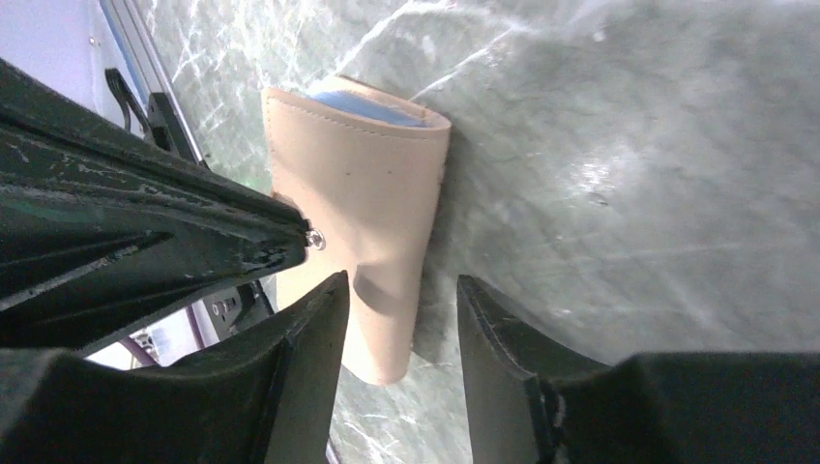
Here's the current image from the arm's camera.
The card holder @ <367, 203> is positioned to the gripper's left.
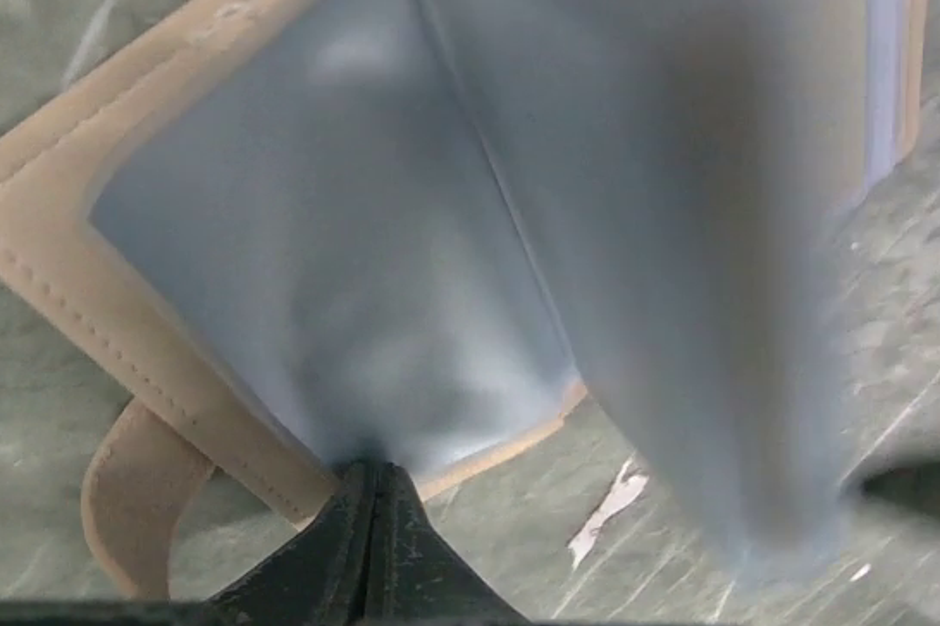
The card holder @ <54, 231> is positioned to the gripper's left.
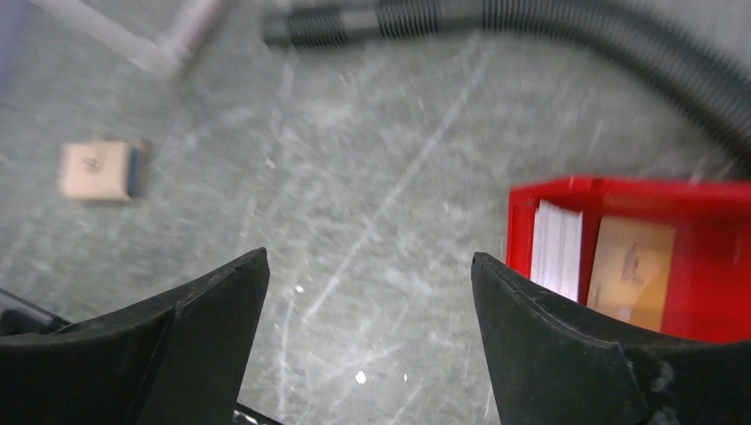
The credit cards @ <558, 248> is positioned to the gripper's right.
